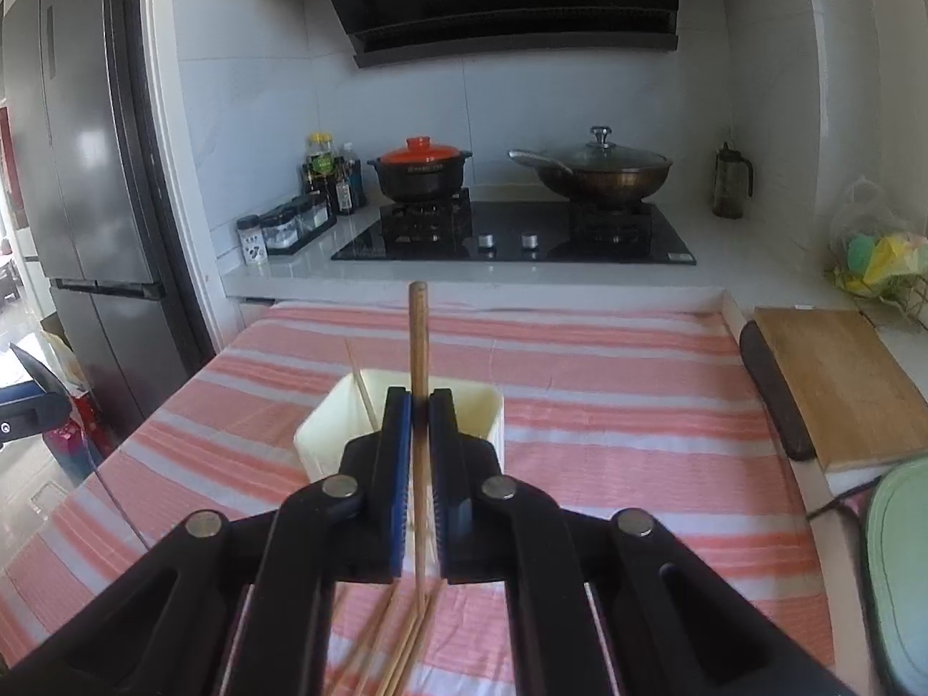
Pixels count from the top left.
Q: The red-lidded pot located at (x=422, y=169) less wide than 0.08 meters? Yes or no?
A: No.
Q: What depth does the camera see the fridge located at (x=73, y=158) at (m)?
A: 0.909 meters.
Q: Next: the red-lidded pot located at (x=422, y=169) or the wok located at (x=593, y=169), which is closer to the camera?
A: The wok.
